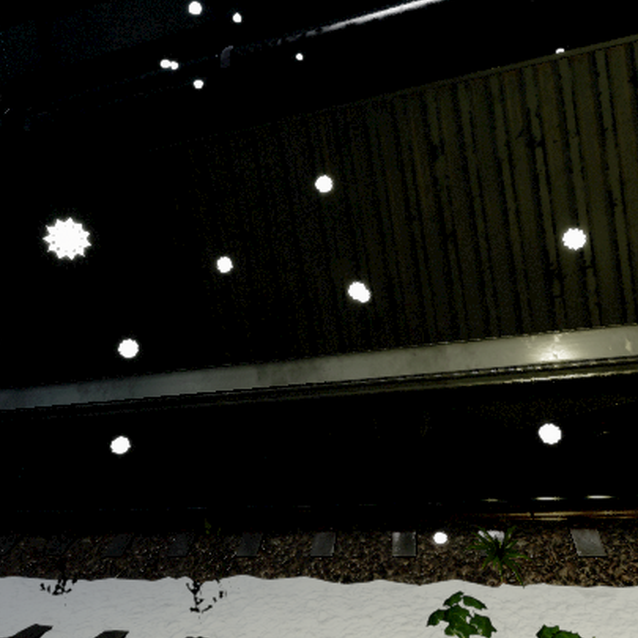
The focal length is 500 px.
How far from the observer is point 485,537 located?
475 cm

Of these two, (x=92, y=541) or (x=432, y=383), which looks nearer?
(x=432, y=383)

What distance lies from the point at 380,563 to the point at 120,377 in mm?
3345

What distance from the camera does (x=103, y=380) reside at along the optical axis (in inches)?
228

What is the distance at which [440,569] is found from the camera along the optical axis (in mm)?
4571

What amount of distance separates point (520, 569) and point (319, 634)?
1757mm

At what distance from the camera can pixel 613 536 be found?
455 centimetres

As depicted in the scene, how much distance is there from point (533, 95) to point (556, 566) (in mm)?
3969

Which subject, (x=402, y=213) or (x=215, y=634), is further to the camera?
(x=402, y=213)

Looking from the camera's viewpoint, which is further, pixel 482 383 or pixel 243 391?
pixel 243 391

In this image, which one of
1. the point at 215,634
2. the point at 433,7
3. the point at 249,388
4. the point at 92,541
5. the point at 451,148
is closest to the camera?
the point at 215,634

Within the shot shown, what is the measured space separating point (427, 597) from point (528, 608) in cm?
75

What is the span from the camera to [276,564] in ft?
16.4

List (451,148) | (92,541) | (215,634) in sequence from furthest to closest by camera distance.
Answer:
1. (92,541)
2. (451,148)
3. (215,634)

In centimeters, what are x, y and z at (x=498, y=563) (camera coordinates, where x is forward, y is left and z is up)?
(440, -149, -201)

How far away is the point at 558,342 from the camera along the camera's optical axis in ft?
14.9

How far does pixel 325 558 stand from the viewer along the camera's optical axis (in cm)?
494

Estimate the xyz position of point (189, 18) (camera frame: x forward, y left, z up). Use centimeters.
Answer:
(953, 258, 601)

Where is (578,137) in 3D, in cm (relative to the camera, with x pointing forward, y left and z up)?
(426, -222, 157)

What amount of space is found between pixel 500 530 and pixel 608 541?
866mm

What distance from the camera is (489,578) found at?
4385 mm

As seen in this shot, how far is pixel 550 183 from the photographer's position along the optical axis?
4388mm

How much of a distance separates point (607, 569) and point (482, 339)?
203 cm
